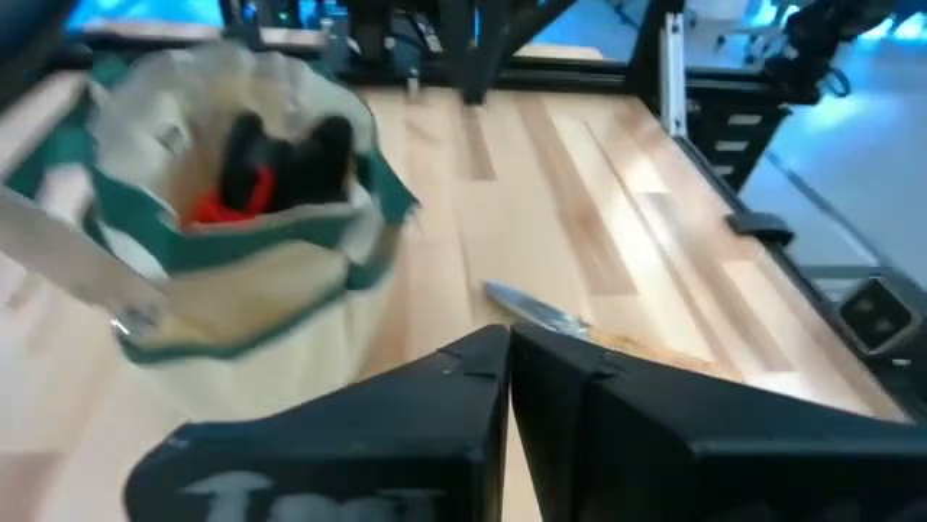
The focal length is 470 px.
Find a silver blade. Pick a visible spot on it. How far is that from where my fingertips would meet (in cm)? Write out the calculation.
Where the fingertips would meet: at (510, 348), depth ~ 11.0 cm
Silver blade: at (513, 299), depth ~ 33.9 cm
Forward = object depth - fingertip depth = 33.9 - 11.0 = 22.9 cm
Right of the fingertips ~ 2.4 cm
Down from the fingertips ~ 0.5 cm
Straight-line distance = sqrt(forward**2 + right**2 + down**2) = sqrt(22.9**2 + 2.4**2 + 0.5**2) = 23.0 cm
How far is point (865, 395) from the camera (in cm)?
31.0
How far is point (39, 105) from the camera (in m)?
0.484
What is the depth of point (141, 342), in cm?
17.3
